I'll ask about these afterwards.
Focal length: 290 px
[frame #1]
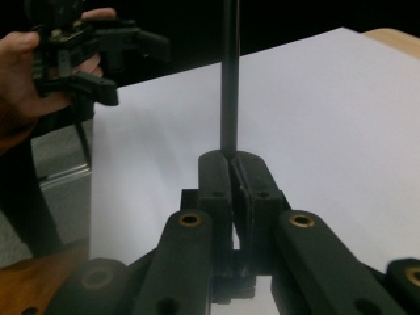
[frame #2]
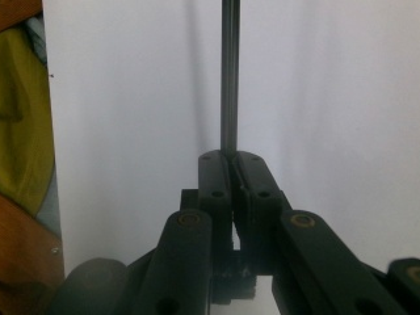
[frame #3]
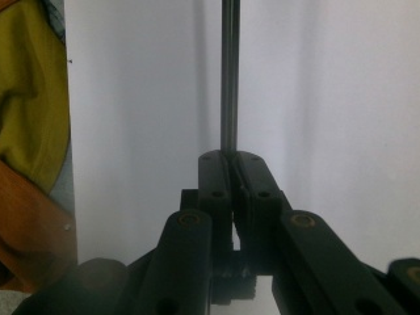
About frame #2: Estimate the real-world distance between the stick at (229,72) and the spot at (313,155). 3.8 inches
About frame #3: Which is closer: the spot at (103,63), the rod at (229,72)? the rod at (229,72)
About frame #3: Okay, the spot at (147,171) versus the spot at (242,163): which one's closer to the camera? the spot at (242,163)
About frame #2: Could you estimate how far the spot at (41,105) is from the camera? 9.5 inches
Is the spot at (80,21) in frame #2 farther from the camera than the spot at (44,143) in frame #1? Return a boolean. false
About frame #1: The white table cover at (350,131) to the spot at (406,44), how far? 12.2 inches
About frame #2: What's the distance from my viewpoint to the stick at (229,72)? 3.4 inches
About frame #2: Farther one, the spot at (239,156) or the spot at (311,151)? the spot at (311,151)
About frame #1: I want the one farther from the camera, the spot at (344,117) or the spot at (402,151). the spot at (344,117)
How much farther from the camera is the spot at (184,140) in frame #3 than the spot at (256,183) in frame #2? 3.4 inches
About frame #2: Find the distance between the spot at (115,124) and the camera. 6.8 inches
